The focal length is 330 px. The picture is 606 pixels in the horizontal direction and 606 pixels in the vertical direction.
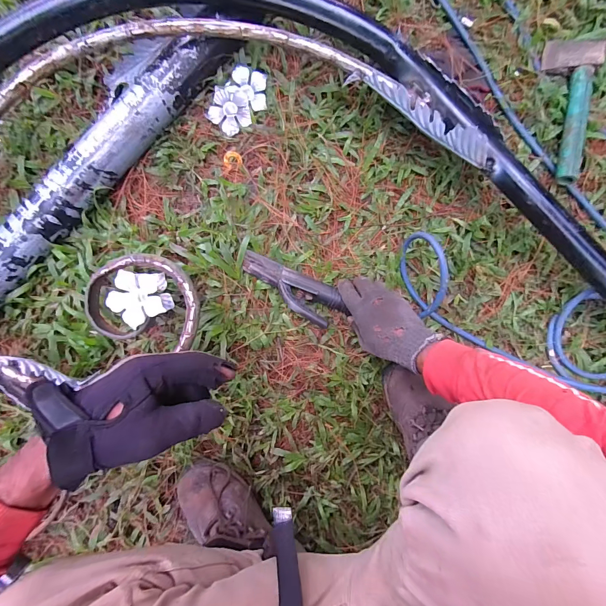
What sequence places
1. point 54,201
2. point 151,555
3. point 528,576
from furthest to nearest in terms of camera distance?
point 54,201 → point 151,555 → point 528,576

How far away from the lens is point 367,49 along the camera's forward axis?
516 millimetres

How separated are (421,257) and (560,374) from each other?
33.7 cm

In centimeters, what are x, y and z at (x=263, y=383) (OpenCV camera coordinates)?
(-7.1, 14.5, 59.9)

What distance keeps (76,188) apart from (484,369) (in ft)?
2.13

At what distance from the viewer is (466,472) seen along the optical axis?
0.677 feet

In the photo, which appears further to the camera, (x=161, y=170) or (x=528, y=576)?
(x=161, y=170)

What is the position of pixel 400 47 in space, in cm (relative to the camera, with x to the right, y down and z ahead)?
(14.7, -38.4, 49.9)

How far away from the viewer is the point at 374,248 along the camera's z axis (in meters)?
0.61

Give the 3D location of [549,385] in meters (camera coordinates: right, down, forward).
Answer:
(0.246, 0.083, 0.331)

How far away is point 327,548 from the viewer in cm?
58.4

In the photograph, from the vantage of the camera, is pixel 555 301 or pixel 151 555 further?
pixel 555 301

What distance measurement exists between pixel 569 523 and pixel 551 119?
2.293ft

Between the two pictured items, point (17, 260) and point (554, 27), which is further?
point (554, 27)

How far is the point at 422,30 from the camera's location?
23.86 inches

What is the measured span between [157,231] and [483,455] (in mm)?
574

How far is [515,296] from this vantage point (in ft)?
2.01

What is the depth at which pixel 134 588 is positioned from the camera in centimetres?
27.0

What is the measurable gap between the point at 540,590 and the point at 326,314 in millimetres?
464

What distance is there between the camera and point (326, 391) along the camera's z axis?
1.966 feet

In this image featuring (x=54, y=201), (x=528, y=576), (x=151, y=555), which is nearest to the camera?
(x=528, y=576)

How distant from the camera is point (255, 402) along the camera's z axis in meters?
0.59

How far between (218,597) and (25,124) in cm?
74.7
